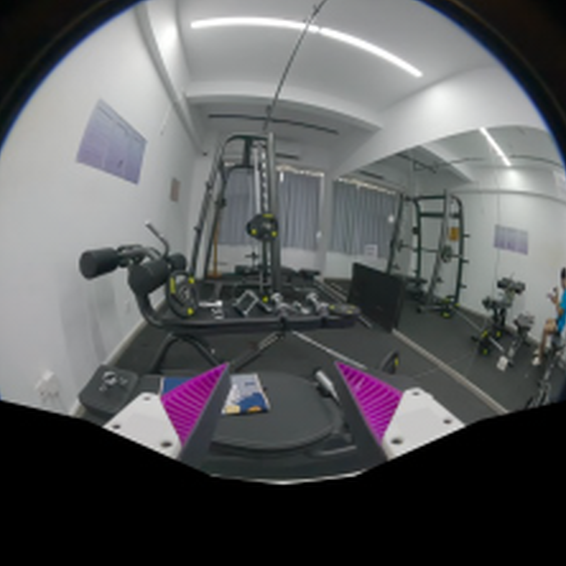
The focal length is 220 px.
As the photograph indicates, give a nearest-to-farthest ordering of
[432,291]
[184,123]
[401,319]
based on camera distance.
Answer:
[184,123] < [401,319] < [432,291]

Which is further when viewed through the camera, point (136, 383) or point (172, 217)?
point (172, 217)

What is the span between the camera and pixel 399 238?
4663 millimetres

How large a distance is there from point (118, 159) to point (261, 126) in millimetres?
3179

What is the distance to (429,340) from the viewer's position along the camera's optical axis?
2347 mm

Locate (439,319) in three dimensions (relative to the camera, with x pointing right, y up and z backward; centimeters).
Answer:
(268.2, -63.5, -308.4)

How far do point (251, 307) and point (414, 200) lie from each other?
4991 mm

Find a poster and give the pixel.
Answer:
(110, 138)

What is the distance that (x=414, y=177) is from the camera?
4.772 m

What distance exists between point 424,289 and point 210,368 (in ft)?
16.200

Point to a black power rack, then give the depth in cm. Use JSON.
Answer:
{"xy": [274, 197], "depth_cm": 243.3}

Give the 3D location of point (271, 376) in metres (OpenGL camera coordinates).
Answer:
(-0.044, -0.357, -0.805)

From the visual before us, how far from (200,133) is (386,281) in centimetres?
380.6

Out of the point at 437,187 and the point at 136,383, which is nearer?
the point at 136,383

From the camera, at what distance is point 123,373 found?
2.139ft

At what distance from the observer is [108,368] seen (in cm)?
64.4

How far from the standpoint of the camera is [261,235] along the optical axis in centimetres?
249.1

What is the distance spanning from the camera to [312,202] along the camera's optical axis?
5.089 metres

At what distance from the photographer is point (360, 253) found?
18.609 ft

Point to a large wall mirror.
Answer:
(457,240)
